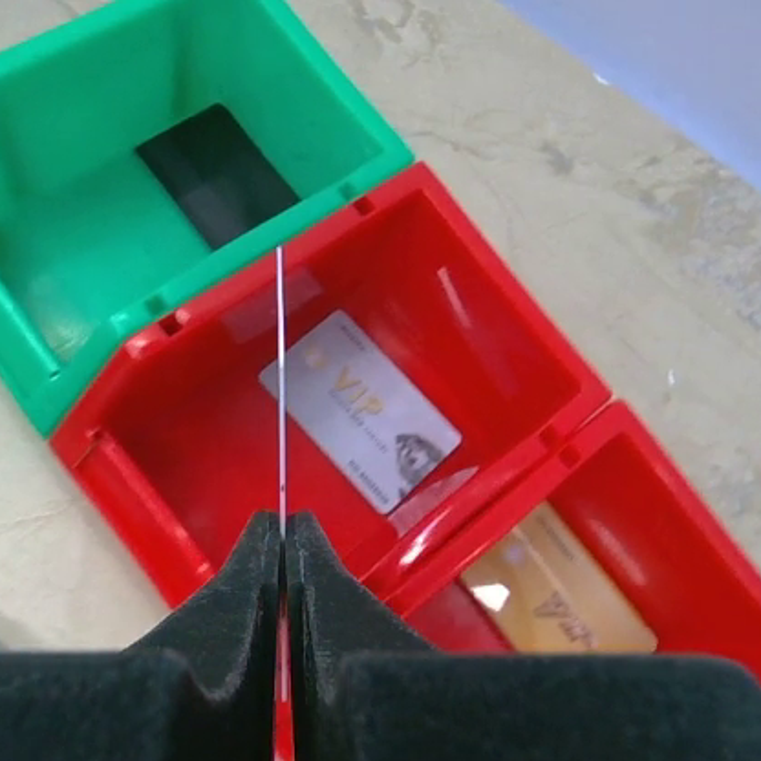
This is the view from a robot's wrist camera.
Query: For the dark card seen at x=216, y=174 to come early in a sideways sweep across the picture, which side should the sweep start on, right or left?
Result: left
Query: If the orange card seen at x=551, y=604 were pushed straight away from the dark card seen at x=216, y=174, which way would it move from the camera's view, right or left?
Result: right
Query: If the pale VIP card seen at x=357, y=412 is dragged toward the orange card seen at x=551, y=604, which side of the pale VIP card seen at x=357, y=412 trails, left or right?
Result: left
